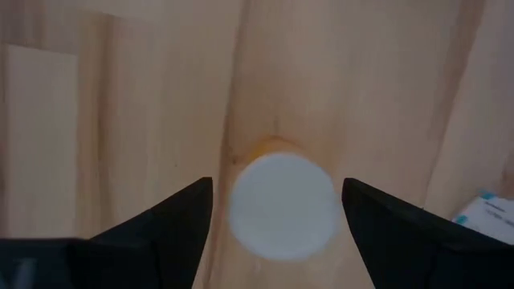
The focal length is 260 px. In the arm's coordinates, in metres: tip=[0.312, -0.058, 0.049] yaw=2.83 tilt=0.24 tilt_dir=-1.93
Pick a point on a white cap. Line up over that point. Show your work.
White cap: at (281, 205)
Where the gripper would land: (282, 192)
Offset right in the picture ≈ -0.001 m
Offset up in the picture ≈ -0.003 m
Picture right, in the arm's axes = (cos(yaw), sin(yaw)) = (cos(2.83), sin(2.83)) = (-0.952, 0.307)
Picture up, in the arm's axes = (-sin(yaw), cos(yaw)) = (-0.307, -0.952)
Move = offset right × picture right + offset up × picture up = -0.001 × (-0.952, 0.307) + (-0.003) × (-0.307, -0.952) = (0.002, 0.003) m
New position = tip + move = (0.312, -0.058) + (0.002, 0.003) = (0.314, -0.055) m
Length of the move = √(0.002² + 0.003²) = 0.004 m
Lined up before moving (within 0.02 m)? 0.004 < 0.02, so yes
